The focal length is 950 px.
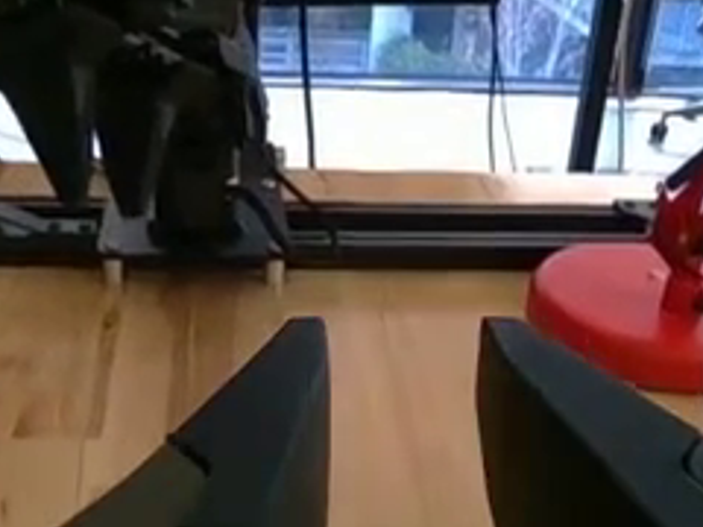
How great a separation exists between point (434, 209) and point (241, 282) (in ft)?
0.555

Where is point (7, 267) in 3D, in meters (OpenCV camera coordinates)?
(-0.228, 0.002, 0.622)

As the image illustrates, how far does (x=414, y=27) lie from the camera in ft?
11.511

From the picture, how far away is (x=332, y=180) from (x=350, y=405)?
28.4cm

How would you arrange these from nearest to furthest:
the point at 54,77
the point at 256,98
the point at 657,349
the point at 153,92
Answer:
the point at 54,77 → the point at 153,92 → the point at 657,349 → the point at 256,98

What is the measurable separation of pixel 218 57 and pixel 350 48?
315.8 cm

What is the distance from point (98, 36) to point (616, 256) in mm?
404

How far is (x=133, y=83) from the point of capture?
43.4cm

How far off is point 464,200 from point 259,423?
26.63 inches

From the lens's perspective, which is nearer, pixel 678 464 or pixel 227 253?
pixel 678 464

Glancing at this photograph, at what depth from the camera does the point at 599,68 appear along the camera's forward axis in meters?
2.528

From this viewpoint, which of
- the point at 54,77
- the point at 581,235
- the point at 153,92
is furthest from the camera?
the point at 581,235

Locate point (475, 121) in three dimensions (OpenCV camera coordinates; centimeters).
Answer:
(44.8, -52.0, 342.1)

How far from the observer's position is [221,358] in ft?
1.812

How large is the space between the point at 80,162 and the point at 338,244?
29.2 cm

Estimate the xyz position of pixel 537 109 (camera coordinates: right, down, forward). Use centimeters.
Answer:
(69.1, -58.0, 353.1)

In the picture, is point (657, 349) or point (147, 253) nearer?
point (657, 349)

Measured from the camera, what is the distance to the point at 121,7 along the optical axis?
39.9cm

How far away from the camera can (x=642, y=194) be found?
772 millimetres

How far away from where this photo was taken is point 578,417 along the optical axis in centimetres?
7.9

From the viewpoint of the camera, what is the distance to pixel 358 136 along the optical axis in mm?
3191

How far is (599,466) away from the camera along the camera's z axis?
0.071 metres

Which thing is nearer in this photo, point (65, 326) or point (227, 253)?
point (65, 326)
